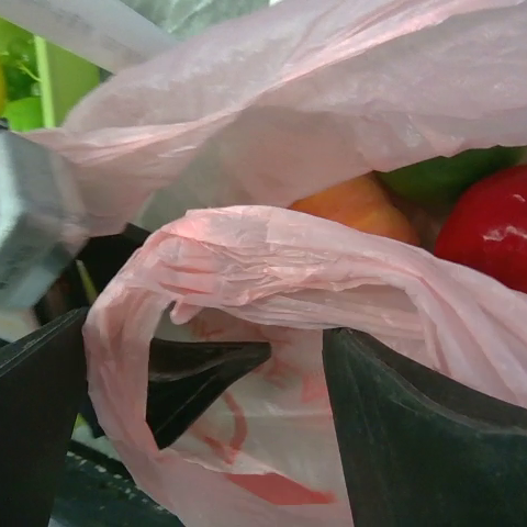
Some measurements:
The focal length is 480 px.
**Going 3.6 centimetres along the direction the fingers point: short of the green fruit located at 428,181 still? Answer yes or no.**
yes

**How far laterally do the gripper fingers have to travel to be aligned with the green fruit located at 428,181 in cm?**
9.9 to the right

